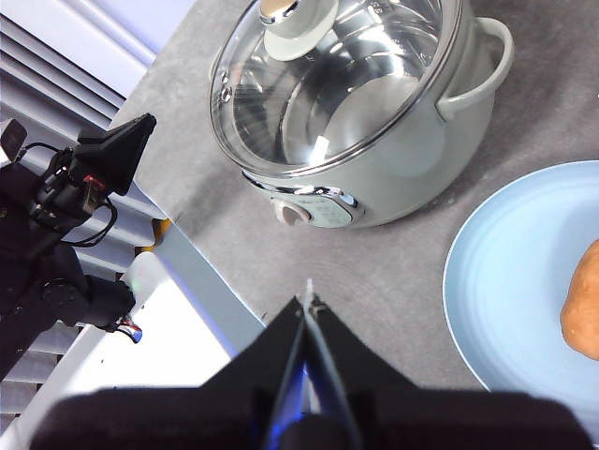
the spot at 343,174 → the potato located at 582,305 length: 182 millimeters.
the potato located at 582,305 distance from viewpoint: 267 millimeters.
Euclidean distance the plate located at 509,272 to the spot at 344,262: 155 millimeters.
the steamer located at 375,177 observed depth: 334 millimeters.
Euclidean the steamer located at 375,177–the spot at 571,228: 156 millimeters.
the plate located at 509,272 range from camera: 342 millimeters.
